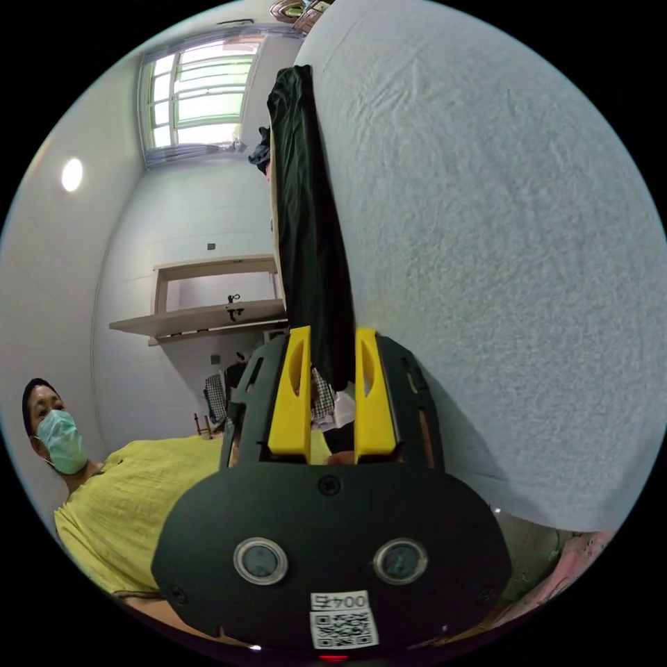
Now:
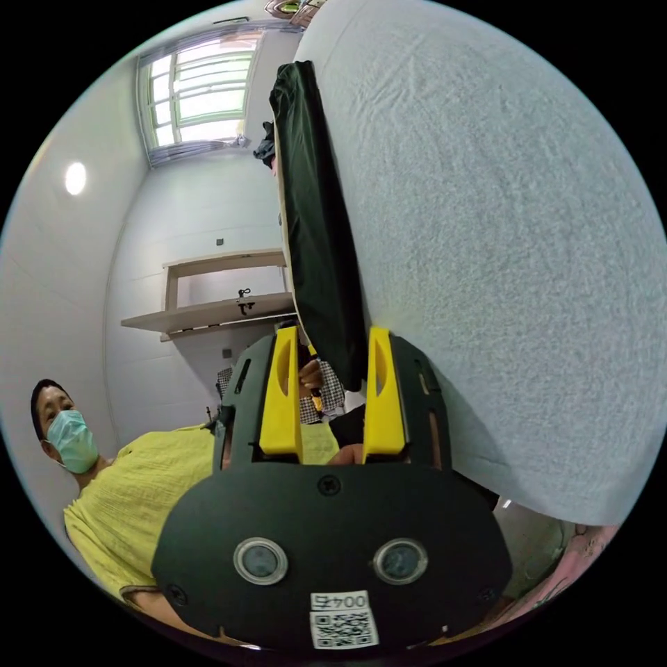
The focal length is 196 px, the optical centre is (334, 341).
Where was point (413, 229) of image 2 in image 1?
[414, 235]
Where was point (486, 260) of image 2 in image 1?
[494, 268]
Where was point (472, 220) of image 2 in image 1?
[479, 226]
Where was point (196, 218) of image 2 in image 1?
[188, 221]
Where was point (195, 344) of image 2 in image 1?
[183, 350]
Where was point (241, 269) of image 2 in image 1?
[232, 274]
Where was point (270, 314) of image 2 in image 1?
[259, 320]
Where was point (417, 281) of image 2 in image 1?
[418, 290]
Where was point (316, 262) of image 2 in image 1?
[308, 268]
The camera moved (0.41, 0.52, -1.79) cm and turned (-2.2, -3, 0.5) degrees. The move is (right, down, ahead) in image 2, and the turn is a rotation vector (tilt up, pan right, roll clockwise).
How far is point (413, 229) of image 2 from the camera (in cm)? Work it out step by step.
Same point in image 1: (414, 235)
Lens distortion: too large to triangulate
Depth ~ 19.2 cm
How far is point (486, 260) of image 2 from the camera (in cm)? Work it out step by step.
Same point in image 1: (494, 268)
Lens distortion: too large to triangulate
Depth ~ 12.5 cm
